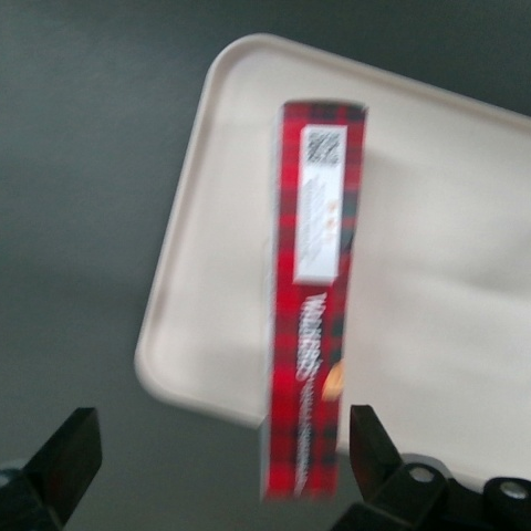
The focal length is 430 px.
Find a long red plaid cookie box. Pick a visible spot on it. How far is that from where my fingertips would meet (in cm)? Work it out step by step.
Where the fingertips would meet: at (221, 408), depth ≈ 16.3 cm
Long red plaid cookie box: at (320, 149), depth ≈ 20.6 cm
Ahead = object depth − fingertip depth = 20.6 − 16.3 = 4.3 cm
Right of the fingertips ≈ 4.4 cm
Down from the fingertips ≈ -11.1 cm
Total distance = √(ahead² + right² + down²) = √(4.3² + 4.4² + (-11.1)²) = 12.7 cm
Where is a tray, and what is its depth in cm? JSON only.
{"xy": [475, 337], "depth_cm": 32.4}
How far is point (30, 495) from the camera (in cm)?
9.7
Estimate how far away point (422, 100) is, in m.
0.289
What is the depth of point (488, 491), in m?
0.095
